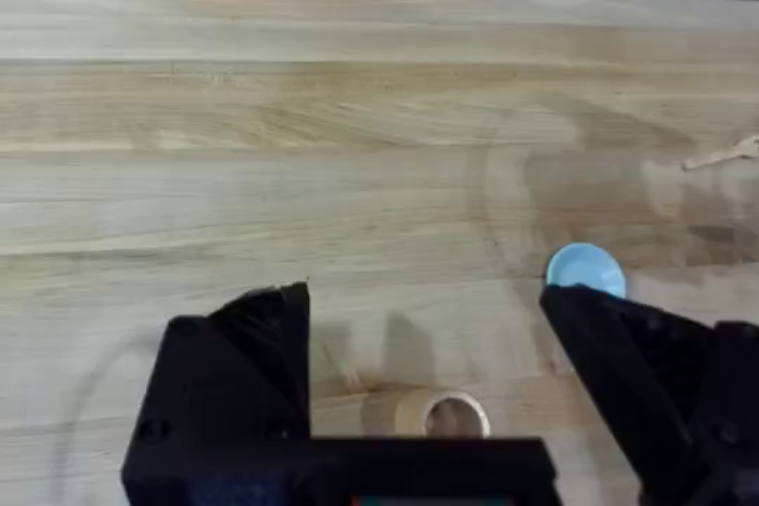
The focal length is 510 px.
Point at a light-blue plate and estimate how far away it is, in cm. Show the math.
Location: (582, 264)
Edges: (551, 260), (623, 274)
Size in the image = sqrt((623 - 551)^2 + (274 - 260)^2) = 73 px
Actual size ≈ 7.2 cm
Distance = focal length * actual size / size in the image = 510 * 7.2 / 73 = 50.3 cm
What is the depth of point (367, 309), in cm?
45.6
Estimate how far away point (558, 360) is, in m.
0.468
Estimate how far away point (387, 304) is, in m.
0.459
